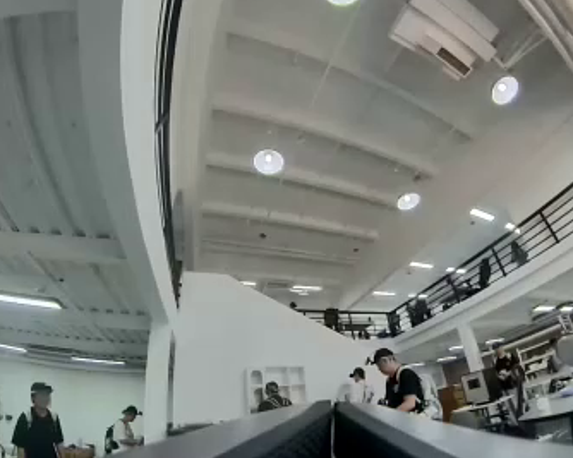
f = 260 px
> quick check: the spot at x=527, y=120 or the spot at x=392, y=273 closer to cam? Answer in JSON.
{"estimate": "spot at x=527, y=120"}
> Tell me which of the spot at x=132, y=72 and the spot at x=107, y=289 sits nearer to the lens. Answer in JSON.
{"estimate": "spot at x=132, y=72"}
> I want to know how far the spot at x=565, y=174 is from the camera. Give it in meters. Answer in JSON.
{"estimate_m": 3.68}
> How far away does the spot at x=114, y=378 sit from the point where this was shot in meters? Answer in JSON.
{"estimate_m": 5.21}
> Straight-line distance, the spot at x=114, y=378 to the spot at x=565, y=174 in meters? Answer in JSON.
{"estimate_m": 11.26}
> depth of the spot at x=383, y=230
Give it in meters. Answer in JSON.
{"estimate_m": 8.62}
